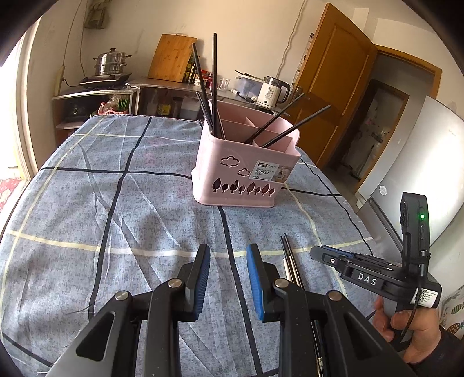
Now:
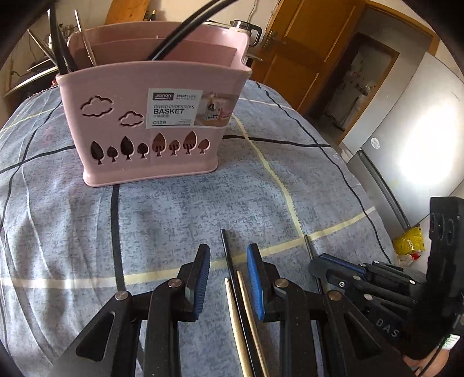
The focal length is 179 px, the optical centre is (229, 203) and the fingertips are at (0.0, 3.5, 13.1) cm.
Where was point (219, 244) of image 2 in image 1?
[279, 243]
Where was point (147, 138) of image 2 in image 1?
[247, 183]
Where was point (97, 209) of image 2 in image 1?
[212, 217]
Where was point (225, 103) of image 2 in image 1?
[287, 171]
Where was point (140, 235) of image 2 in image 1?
[241, 233]
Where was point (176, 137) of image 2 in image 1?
[260, 185]
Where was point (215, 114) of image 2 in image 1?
[281, 176]
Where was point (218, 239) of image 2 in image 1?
[278, 241]
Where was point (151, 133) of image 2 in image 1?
[249, 181]
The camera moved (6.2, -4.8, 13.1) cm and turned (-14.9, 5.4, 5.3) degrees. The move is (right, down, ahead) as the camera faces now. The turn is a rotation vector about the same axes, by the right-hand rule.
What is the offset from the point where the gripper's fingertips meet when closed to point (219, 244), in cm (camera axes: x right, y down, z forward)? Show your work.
In image 1: (279, 243)
Lens distortion: small
Without the rotation = (279, 243) rotated by (14.9, -5.4, -5.3) degrees = (262, 192)
Disparity in y = 192 - 244 = -52 px
Pixels from centre = 192 - 203 = -11 px
Depth = (focal length * move down - pixels from centre * move ahead) / disparity = (179 * (-4.8) - (-11) * 13.1) / (-52) = (-859.2 - (-144.1)) / (-52) = -715.1 / (-52) = 13.8 cm
Right of the camera = (x - centre x) * depth / focal length = (219 - 229) * 13.8 / 179 = -0.8 cm
Down from the camera = (y - centre y) * depth / focal length = (244 - 203) * 13.8 / 179 = 3.2 cm
From the fingertips = (right, down, depth) - fingertips = (-0.8, 3.2, 13.8) - (0.0, 3.5, 13.1) = (-0.8, -0.3, 0.7) cm
Would the fingertips close on that exact spot? maybe
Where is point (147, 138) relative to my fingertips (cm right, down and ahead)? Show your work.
In image 1: (247, 183)
Lens distortion: too large to triangulate
Estimated depth: about 12.6 cm
Right of the camera: about -6.6 cm
Down from the camera: about -5.2 cm
From the fingertips = (right, down, depth) - fingertips = (-6.6, -5.2, 12.6) - (0.0, 3.5, 13.1) = (-6.6, -8.7, -0.5) cm
Would the fingertips close on that exact spot? no
